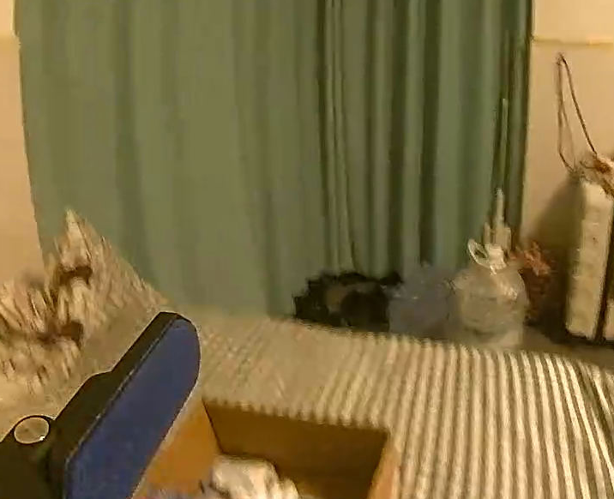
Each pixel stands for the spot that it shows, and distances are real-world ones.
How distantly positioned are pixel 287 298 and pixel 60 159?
131.8 cm

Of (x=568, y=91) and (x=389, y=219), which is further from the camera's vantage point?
(x=389, y=219)

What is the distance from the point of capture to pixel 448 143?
2.20 meters

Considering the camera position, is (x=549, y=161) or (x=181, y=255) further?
(x=549, y=161)

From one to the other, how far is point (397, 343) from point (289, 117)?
1.45 meters

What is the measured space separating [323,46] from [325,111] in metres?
0.30

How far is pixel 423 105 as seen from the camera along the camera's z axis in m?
2.24

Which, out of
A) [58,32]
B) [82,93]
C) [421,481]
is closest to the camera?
[421,481]

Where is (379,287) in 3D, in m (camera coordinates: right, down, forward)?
(0.328, 0.176, 2.421)

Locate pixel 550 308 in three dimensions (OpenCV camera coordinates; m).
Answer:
(0.962, 0.260, 1.967)

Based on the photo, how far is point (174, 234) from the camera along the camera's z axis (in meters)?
1.48

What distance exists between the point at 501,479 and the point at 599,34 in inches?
76.11

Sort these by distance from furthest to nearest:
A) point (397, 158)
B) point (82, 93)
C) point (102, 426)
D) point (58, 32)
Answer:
1. point (397, 158)
2. point (82, 93)
3. point (58, 32)
4. point (102, 426)

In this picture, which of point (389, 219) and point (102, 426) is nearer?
point (102, 426)

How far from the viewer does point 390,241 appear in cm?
250.5

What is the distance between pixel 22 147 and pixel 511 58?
6.197 feet

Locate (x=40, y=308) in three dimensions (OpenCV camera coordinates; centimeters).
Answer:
(-44.5, 11.0, 80.1)

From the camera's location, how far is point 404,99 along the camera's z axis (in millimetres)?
2234

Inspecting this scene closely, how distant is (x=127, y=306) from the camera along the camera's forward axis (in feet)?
3.12

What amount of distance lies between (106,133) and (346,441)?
0.94 m

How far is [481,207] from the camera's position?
7.443ft

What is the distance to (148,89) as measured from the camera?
1.29 m

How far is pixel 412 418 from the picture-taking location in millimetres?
661
